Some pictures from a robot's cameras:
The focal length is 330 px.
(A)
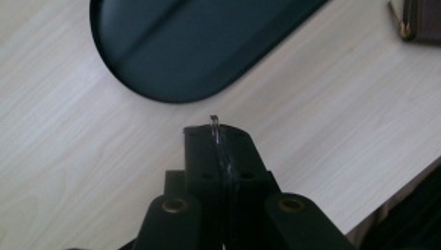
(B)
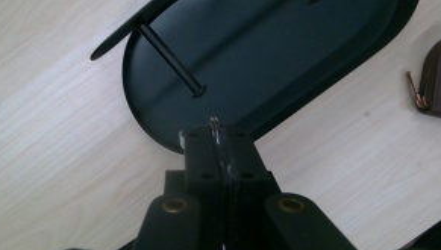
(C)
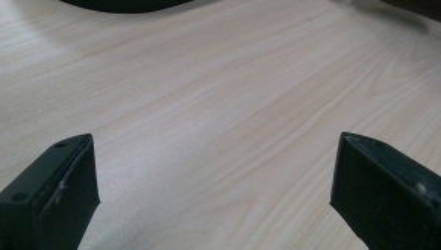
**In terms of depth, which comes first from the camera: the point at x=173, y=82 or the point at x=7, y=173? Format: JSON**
{"value": "point at x=7, y=173"}

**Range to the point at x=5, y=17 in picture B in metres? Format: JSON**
{"value_m": 0.285}

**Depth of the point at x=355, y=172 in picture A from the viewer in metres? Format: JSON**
{"value_m": 0.359}

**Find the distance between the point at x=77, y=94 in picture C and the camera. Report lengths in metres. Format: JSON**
{"value_m": 0.168}

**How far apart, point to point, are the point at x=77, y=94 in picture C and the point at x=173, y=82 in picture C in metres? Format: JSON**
{"value_m": 0.056}

